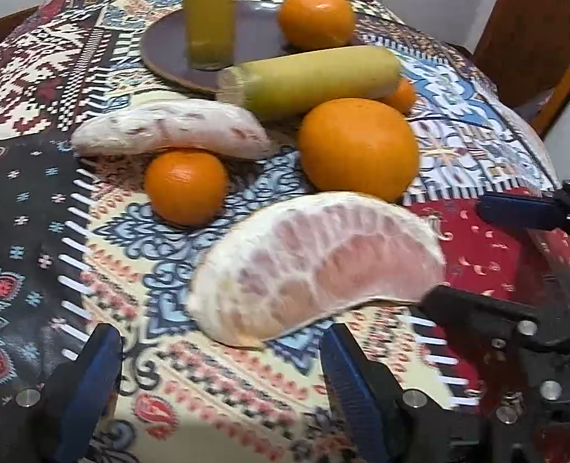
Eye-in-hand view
(1) What's the z-distance of the surface at (144, 230) from the camera in centimeters?
Solution: 14.0 centimetres from the camera.
(2) From this vantage point, how far off is the surface at (458, 332) in centimeters?
Solution: About 13.1 centimetres.
(3) Need the closer of the surface at (323, 90) and the surface at (246, 325) to the camera.
Solution: It looks like the surface at (246, 325) is nearer.
(4) I'm trying to tell which is farther from the camera, the surface at (502, 151) or the surface at (277, 405).
Solution: My answer is the surface at (502, 151).
(5) Work out how far the surface at (321, 345) is from the camera's viewpoint. Use centimeters.
Solution: Somewhere near 11.2 centimetres.
(6) Now find how far the surface at (321, 345) is from the surface at (502, 151). Use centimeters.
Solution: I get 24.1 centimetres.
